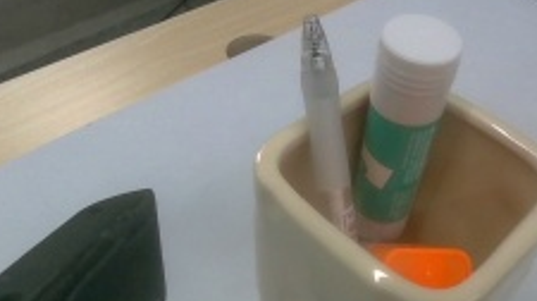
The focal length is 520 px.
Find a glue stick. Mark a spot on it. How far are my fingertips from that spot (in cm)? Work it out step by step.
Where the fingertips would meet: at (381, 213), depth ≈ 11.4 cm
Glue stick: at (418, 41), depth ≈ 15.5 cm
Ahead = object depth - fingertip depth = 15.5 - 11.4 = 4.1 cm
Right of the fingertips ≈ 1.5 cm
Down from the fingertips ≈ -4.9 cm
Total distance = √(ahead² + right² + down²) = √(4.1² + 1.5² + (-4.9)²) = 6.6 cm
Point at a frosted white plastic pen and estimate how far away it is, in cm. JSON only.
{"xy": [321, 87], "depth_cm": 15.9}
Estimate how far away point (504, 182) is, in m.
0.184
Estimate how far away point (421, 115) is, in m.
0.164
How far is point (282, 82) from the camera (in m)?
0.363
